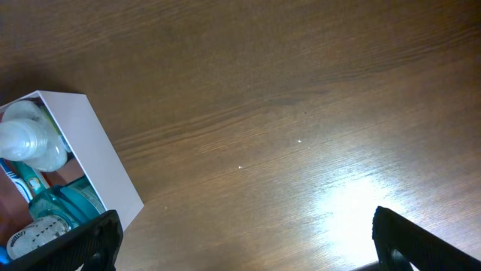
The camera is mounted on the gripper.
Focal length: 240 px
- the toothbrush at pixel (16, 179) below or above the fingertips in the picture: above
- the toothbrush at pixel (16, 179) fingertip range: 401 millimetres
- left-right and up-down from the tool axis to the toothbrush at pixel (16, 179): 316 millimetres left, 129 millimetres down
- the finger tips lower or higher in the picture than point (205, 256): higher
